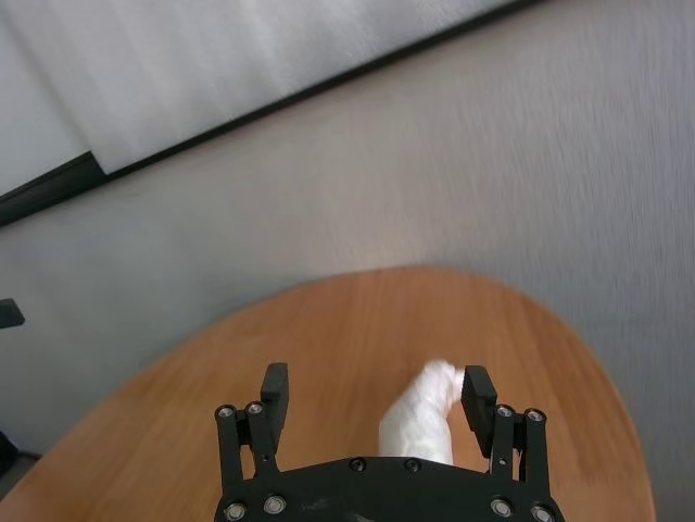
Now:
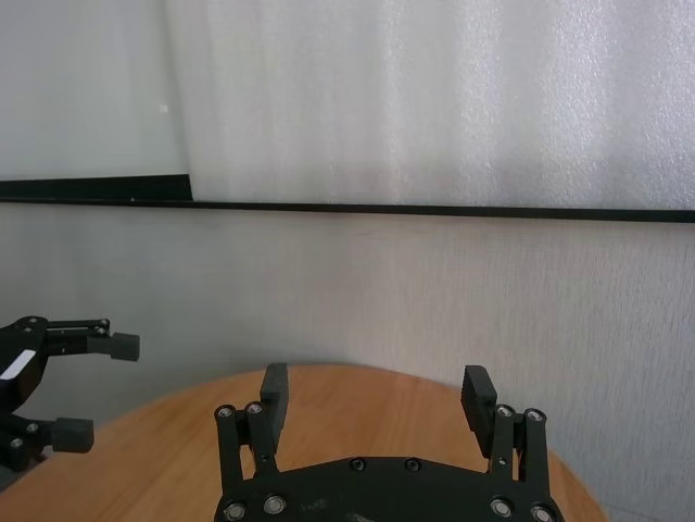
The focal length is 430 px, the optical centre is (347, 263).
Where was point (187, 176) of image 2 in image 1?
[90, 153]
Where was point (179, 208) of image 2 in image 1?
[98, 187]
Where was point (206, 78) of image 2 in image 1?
[56, 34]
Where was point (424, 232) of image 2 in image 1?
[328, 117]
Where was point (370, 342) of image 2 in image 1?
[324, 251]
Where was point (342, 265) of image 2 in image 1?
[268, 184]
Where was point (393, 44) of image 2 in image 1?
out of view
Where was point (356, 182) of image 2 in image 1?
[242, 88]
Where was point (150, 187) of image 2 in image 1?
[64, 178]
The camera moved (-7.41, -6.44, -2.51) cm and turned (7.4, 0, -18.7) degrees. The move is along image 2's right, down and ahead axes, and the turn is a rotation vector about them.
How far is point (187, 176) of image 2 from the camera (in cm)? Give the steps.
In image 1: (90, 153)
Lens distortion: small
Corrected for the turn = (90, 153) rotated by (-7.4, 0, 18.7) degrees = (137, 137)
Parallax in x = 137 - 187 = -50 px
Pixels from centre = 137 - 347 = -210 px
Depth = (focal length * move right - pixels from centre * move ahead) / parallax = (430 * (-7.41) - (-210) * (-2.51)) / (-50) = (-3186.3 - 527.1) / (-50) = -3713.4 / (-50) = 74.3 cm
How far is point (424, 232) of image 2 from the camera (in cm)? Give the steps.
In image 1: (328, 117)
Lens distortion: small
Corrected for the turn = (328, 117) rotated by (-7.4, 0, 18.7) degrees = (366, 177)
Parallax in x = 366 - 424 = -58 px
Pixels from centre = 366 - 347 = 19 px
Depth = (focal length * move right - pixels from centre * move ahead) / parallax = (430 * (-7.41) - 19 * (-2.51)) / (-58) = (-3186.3 - (-47.69)) / (-58) = -3138.61 / (-58) = 54.1 cm
